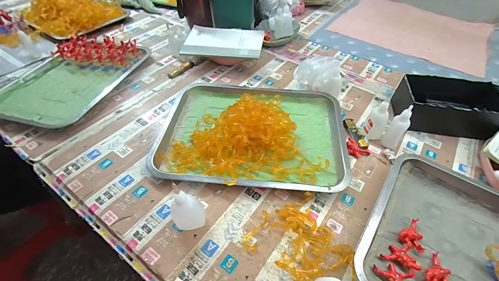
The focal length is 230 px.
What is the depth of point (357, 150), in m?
0.439
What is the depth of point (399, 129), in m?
0.422
